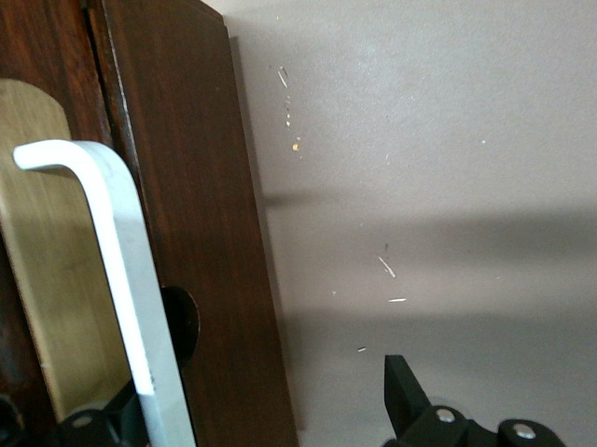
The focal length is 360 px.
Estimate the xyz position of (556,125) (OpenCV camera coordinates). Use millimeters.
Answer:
(137, -55, 192)

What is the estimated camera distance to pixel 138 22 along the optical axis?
15.7cm

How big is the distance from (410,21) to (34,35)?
18.3 centimetres

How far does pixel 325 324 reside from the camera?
0.265 meters

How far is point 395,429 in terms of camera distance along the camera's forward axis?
5.24 inches

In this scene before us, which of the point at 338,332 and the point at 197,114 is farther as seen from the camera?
the point at 338,332

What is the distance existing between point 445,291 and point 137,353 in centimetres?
18.5

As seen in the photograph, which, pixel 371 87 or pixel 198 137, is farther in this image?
pixel 371 87

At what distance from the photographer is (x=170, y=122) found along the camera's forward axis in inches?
6.71

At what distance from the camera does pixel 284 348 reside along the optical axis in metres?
0.282

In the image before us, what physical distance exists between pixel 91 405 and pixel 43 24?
0.452ft

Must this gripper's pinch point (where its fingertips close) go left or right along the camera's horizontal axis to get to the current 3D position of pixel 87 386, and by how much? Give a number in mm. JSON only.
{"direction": "left", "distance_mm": 66}

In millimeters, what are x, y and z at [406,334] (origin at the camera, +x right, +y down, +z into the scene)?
(71, 73, 246)

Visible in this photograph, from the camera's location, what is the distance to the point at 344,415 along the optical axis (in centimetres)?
27.6

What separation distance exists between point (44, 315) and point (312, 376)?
0.205 meters

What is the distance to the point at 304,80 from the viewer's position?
23.3 centimetres

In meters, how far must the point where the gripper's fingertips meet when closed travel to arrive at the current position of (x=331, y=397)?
0.135

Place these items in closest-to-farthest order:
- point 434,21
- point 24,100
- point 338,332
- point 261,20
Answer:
point 24,100 → point 434,21 → point 261,20 → point 338,332

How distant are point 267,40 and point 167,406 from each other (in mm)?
218

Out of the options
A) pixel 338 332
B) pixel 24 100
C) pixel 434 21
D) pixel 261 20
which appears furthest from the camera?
pixel 338 332

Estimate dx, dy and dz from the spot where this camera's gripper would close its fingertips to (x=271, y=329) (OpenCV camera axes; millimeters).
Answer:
(-11, 10, 92)

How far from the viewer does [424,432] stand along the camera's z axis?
0.096 meters

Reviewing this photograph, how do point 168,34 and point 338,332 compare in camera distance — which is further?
point 338,332

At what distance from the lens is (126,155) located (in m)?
0.146

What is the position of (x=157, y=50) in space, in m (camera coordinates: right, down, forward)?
(-0.067, -0.082, 0.167)

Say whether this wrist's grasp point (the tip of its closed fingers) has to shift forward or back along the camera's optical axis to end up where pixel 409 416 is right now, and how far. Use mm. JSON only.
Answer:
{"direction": "back", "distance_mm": 49}
